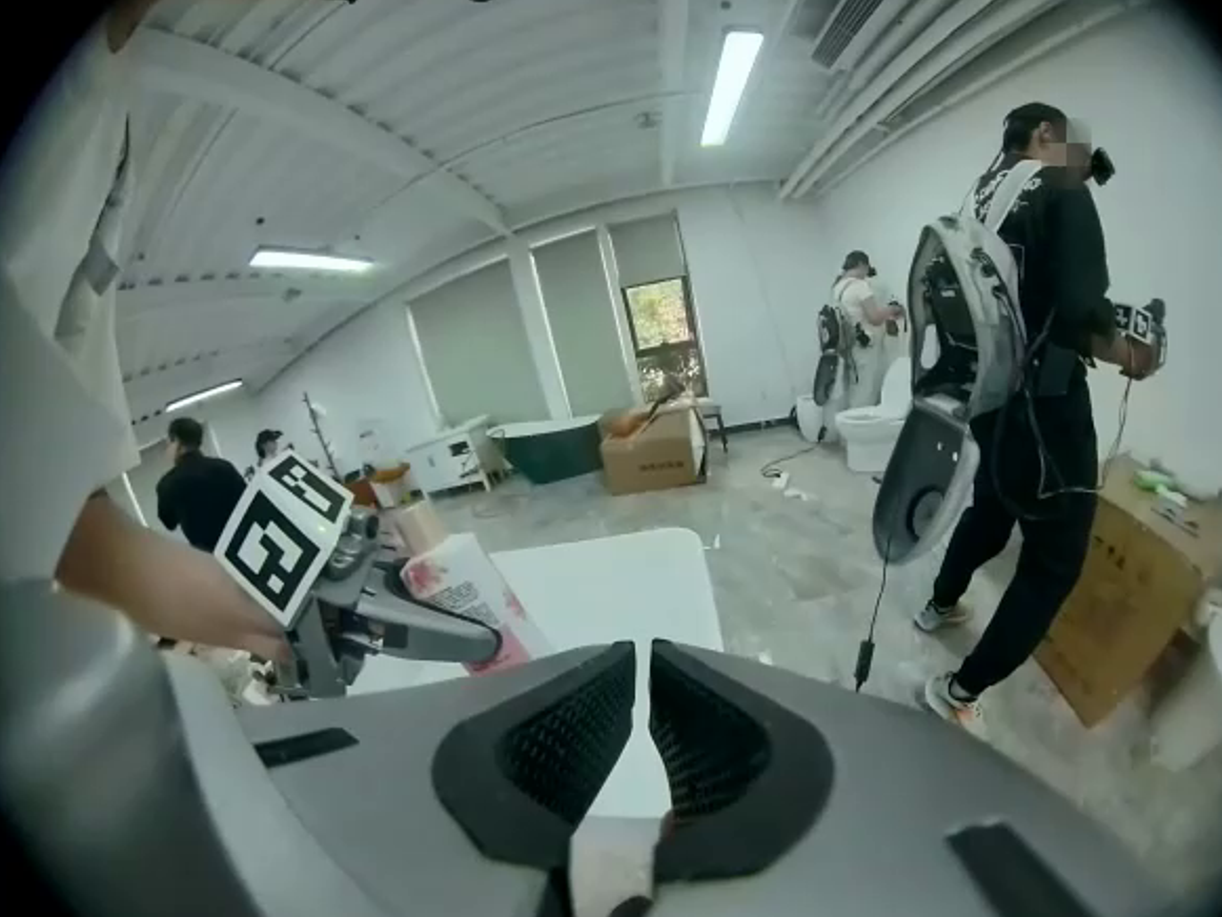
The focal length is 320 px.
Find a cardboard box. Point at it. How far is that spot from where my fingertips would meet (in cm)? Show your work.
Where the fingertips would meet: pixel (626, 627), depth ≈ 10.7 cm
Cardboard box: pixel (661, 455), depth ≈ 242.7 cm
Forward = object depth − fingertip depth = 242.7 − 10.7 = 232.0 cm
Right of the fingertips ≈ 12.1 cm
Down from the fingertips ≈ -22.9 cm
Distance = √(forward² + right² + down²) = √(232.0² + 12.1² + (-22.9)²) = 233.4 cm
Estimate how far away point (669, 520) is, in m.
2.148
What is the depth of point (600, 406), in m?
3.600
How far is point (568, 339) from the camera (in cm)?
330.8
